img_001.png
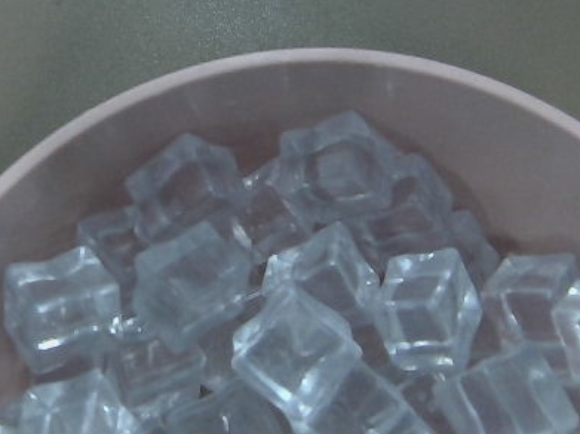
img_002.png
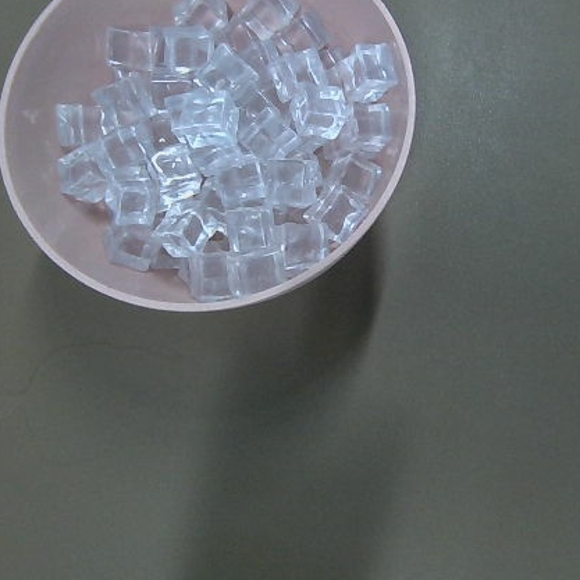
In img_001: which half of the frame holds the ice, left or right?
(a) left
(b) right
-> b
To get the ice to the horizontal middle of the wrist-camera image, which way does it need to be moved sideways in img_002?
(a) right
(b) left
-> a
